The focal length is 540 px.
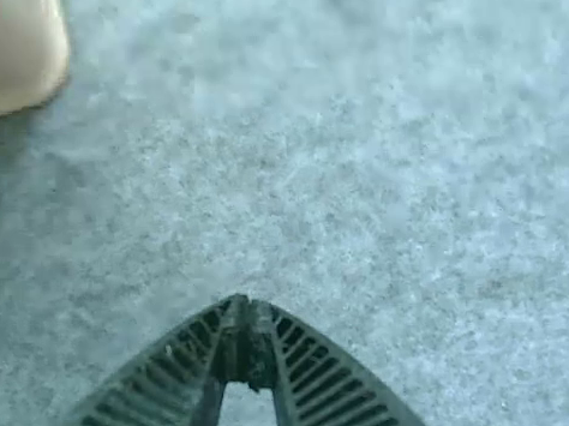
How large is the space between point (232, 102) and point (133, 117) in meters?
0.034

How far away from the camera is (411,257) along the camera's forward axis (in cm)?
16.0

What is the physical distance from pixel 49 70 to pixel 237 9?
67 millimetres

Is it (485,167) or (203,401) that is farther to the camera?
(485,167)

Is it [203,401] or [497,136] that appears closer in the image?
[203,401]

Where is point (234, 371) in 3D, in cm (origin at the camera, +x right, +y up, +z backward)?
(-1.1, -3.4, -11.5)

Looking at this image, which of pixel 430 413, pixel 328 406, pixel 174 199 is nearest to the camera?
pixel 328 406

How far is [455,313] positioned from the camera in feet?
0.506

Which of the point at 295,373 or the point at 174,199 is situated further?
the point at 174,199

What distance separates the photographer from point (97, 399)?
3.54 inches

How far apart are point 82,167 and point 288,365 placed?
0.364 feet

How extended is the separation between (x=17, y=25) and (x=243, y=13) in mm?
72

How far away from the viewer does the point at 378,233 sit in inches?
6.41

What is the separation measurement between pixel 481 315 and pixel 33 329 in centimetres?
13.5

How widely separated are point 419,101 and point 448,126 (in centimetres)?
1.2

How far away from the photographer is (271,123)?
17.6 centimetres

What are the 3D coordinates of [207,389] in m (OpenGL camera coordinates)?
(-0.014, -0.032, -0.099)

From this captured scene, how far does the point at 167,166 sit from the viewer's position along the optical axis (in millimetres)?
177

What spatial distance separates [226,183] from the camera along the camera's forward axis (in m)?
0.173

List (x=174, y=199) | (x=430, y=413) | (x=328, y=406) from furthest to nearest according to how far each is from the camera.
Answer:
(x=174, y=199) > (x=430, y=413) > (x=328, y=406)

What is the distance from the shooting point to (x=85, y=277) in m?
0.171

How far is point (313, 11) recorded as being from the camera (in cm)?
18.4

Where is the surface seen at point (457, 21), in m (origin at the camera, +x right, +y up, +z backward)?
(0.057, 0.063, -0.177)
